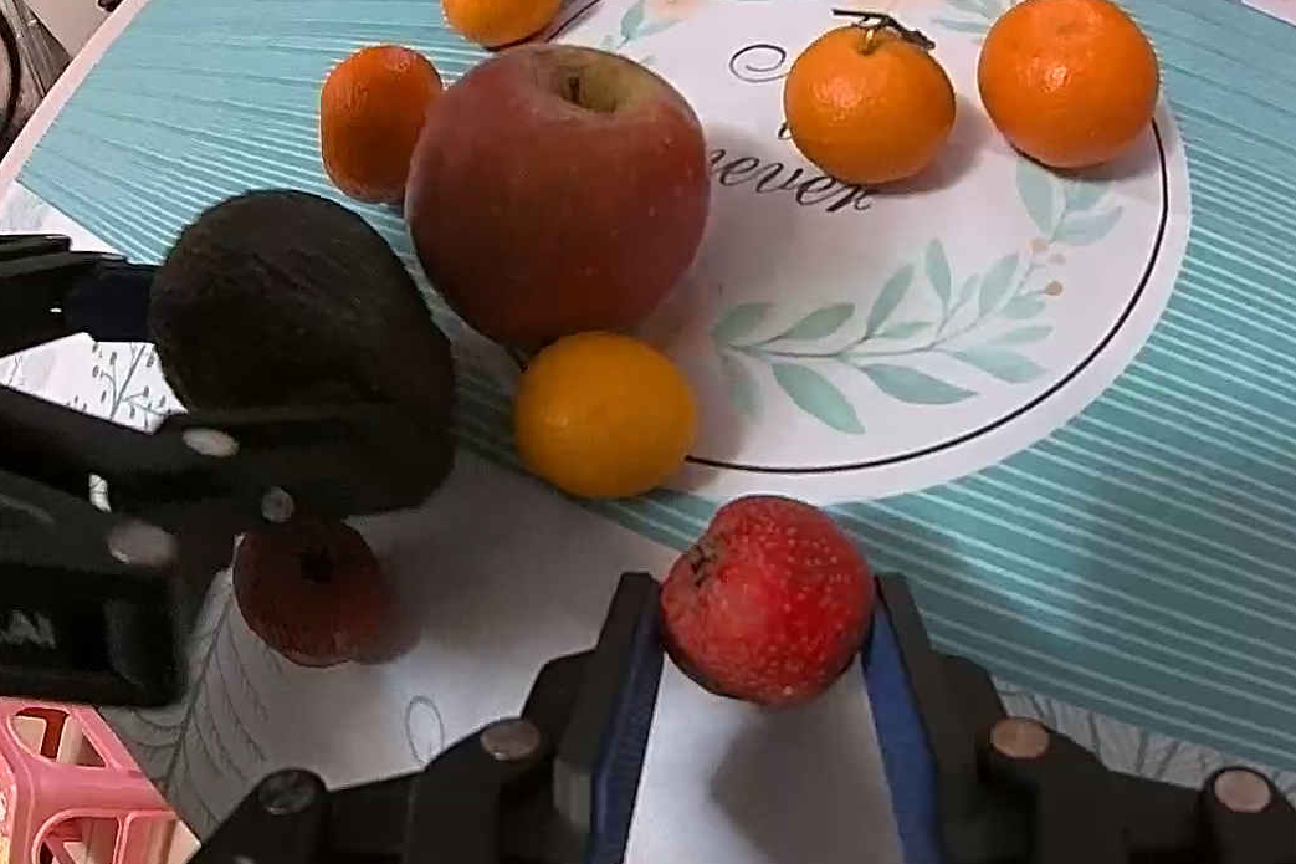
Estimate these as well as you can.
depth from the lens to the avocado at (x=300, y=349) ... 113 mm.
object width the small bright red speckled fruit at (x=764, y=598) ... 29 mm.
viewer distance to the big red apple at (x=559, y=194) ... 131 mm.
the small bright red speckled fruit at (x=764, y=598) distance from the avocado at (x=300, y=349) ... 88 mm.
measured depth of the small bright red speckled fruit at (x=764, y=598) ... 102 mm.
